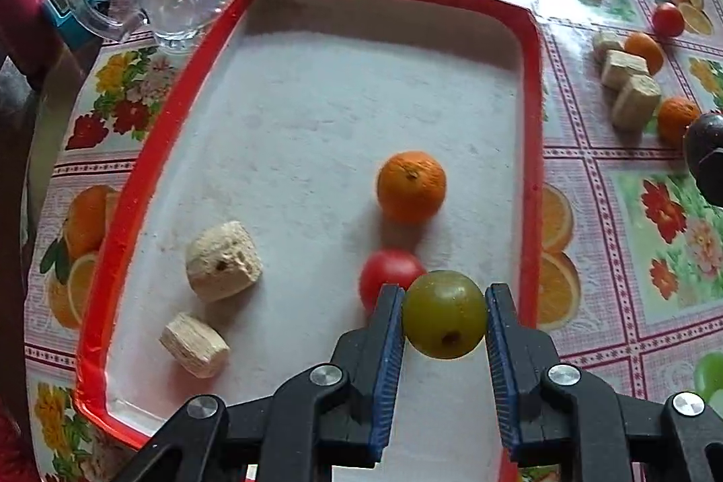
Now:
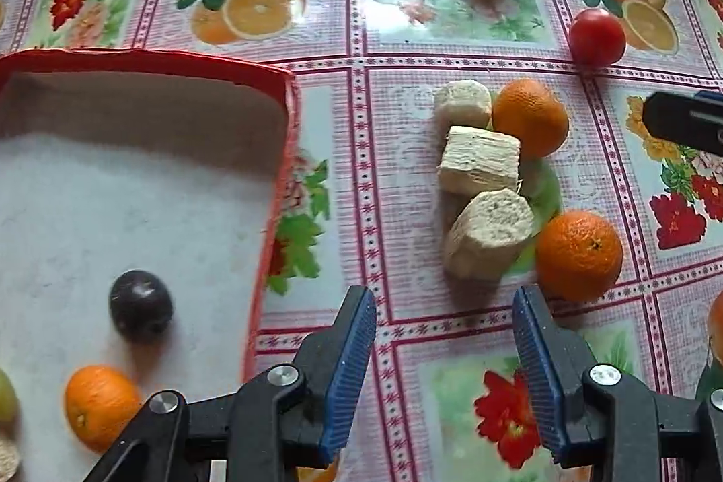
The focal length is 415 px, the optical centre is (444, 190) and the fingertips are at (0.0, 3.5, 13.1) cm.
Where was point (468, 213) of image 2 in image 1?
[630, 83]
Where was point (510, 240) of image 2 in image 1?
[653, 95]
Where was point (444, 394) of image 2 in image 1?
[625, 188]
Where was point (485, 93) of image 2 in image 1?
[620, 38]
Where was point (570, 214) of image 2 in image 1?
[672, 99]
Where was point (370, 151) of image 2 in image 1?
[561, 64]
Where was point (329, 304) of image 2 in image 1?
[556, 135]
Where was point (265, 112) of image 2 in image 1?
[501, 34]
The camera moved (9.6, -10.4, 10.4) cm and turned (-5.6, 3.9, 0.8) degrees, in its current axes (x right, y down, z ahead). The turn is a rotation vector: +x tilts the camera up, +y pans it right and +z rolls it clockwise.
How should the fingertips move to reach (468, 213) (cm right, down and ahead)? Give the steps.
Match in image 1: (630, 83)
Lens distortion: too large to triangulate
Estimated depth ≈ 14.1 cm
Right of the camera = (x − centre x) × depth ÷ focal length = (468 − 444) × 14.1 ÷ 415 = 0.8 cm
Down from the camera = (y − centre y) × depth ÷ focal length = (213 − 190) × 14.1 ÷ 415 = 0.8 cm
From the fingertips = (right, down, depth) − fingertips = (0.8, 0.8, 14.1) − (0.0, 3.5, 13.1) = (0.8, -2.7, 1.0) cm
Between the fingers? no
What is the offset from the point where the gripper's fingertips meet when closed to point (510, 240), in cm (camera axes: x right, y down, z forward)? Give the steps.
Match in image 1: (653, 95)
Lens distortion: too large to triangulate
Estimated depth ≈ 13.6 cm
Right of the camera = (x − centre x) × depth ÷ focal length = (510 − 444) × 13.6 ÷ 415 = 2.2 cm
Down from the camera = (y − centre y) × depth ÷ focal length = (240 − 190) × 13.6 ÷ 415 = 1.6 cm
From the fingertips = (right, down, depth) − fingertips = (2.2, 1.6, 13.6) − (0.0, 3.5, 13.1) = (2.2, -1.9, 0.5) cm
Between the fingers? maybe
